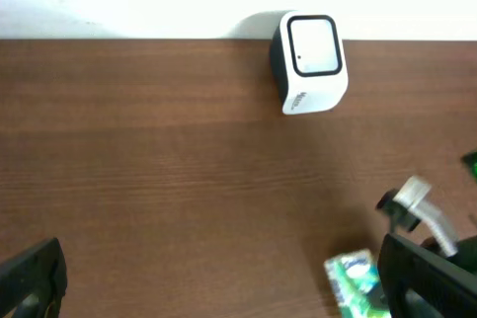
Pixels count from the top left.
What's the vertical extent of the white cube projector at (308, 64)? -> 3.4 inches.
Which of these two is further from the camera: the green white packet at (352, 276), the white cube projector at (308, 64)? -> The white cube projector.
